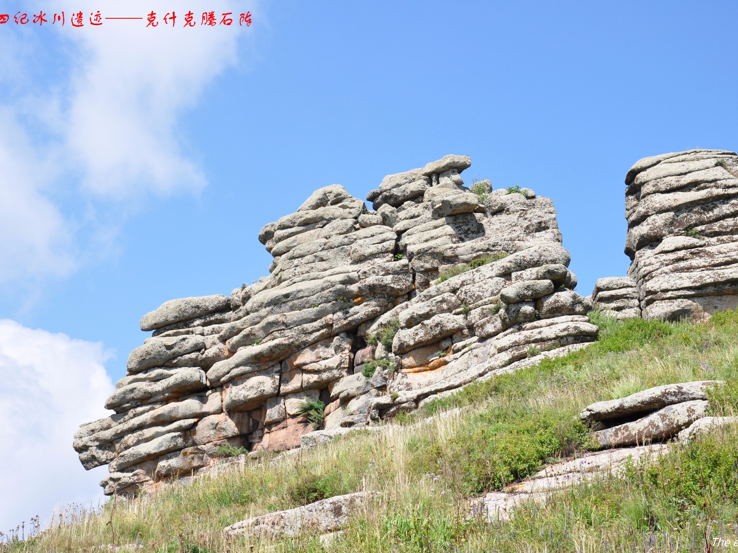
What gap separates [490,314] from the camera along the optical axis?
23159 mm

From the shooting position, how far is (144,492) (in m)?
21.9

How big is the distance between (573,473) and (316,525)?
12.4 ft

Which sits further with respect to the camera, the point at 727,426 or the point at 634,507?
the point at 727,426

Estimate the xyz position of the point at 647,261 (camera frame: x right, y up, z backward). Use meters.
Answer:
(11.01, 0.59, -24.70)

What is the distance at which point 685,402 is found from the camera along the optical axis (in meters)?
9.97

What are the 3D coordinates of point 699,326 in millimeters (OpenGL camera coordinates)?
(10475, -1579, -19731)

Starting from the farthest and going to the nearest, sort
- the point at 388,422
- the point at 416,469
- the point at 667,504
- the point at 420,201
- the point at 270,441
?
1. the point at 420,201
2. the point at 270,441
3. the point at 388,422
4. the point at 416,469
5. the point at 667,504

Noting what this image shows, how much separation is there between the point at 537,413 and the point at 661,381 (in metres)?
2.47

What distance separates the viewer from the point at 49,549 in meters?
10.9

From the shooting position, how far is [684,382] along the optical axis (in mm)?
10859

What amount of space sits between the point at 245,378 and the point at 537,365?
1475cm

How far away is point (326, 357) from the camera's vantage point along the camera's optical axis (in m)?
28.0

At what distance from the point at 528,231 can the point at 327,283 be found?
9.61 m

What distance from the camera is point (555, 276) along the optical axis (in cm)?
2295

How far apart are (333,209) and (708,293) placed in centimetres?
1826

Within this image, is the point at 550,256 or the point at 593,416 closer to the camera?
the point at 593,416

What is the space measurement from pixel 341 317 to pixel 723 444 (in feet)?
70.1

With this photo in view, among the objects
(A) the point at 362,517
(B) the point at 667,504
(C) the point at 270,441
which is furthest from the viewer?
(C) the point at 270,441

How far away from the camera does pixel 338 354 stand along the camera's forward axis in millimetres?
28005

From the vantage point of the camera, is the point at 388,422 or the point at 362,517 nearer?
the point at 362,517

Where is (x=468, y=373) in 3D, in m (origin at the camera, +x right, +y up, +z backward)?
(3.32, -3.26, -21.05)

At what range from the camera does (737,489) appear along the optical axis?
7037 millimetres
